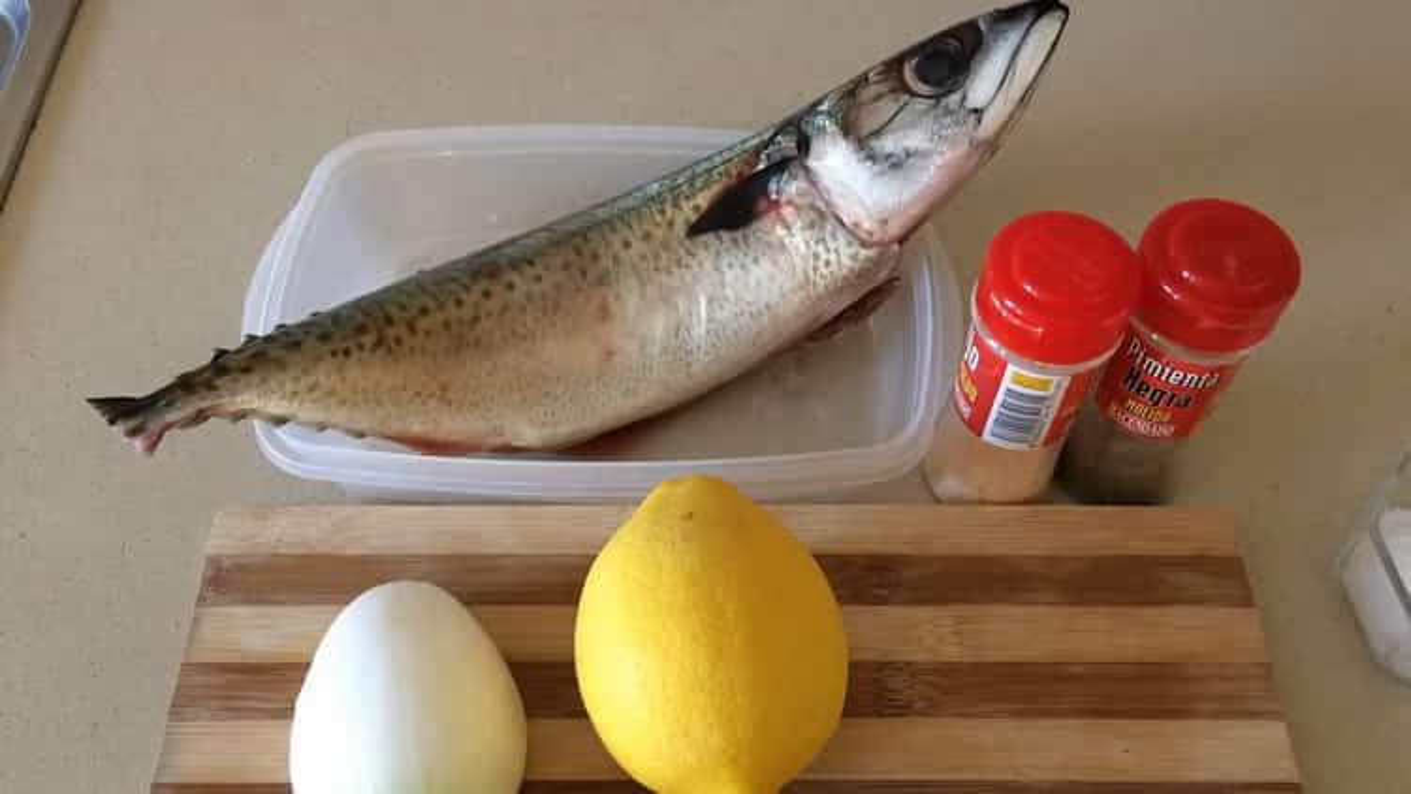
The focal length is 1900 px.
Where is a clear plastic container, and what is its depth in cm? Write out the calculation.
Location: (531, 187)
Opposite edges: (271, 243), (932, 418)
Size in pixels = sqrt((932 - 271)**2 + (418 - 243)**2) = 684 px
Real size ~ 23.4 cm
Distance = focal length * real size / size in pixels = 1900 * 23.4 / 684 = 65.0 cm
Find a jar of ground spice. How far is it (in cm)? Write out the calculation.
Location: (1180, 343)
Opposite edges: (1093, 501), (1255, 211)
Size in pixels = sqrt((1255 - 1093)**2 + (501 - 211)**2) = 332 px
Real size ~ 9.5 cm
Distance = focal length * real size / size in pixels = 1900 * 9.5 / 332 = 54.4 cm
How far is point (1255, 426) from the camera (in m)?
0.627
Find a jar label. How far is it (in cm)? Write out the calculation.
Location: (1014, 397)
Opposite edges: (956, 379), (1071, 418)
Size in pixels = sqrt((1071 - 956)**2 + (418 - 379)**2) = 121 px
Real size ~ 3.6 cm
Distance = focal length * real size / size in pixels = 1900 * 3.6 / 121 = 56.5 cm
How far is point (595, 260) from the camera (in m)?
0.613
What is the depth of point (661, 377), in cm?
62.0
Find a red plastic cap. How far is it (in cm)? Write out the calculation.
Location: (1058, 288)
Opposite edges: (975, 296), (1139, 279)
Size in pixels = sqrt((1139 - 975)**2 + (296 - 279)**2) = 165 px
Real size ~ 4.6 cm
Distance = focal length * real size / size in pixels = 1900 * 4.6 / 165 = 53.0 cm
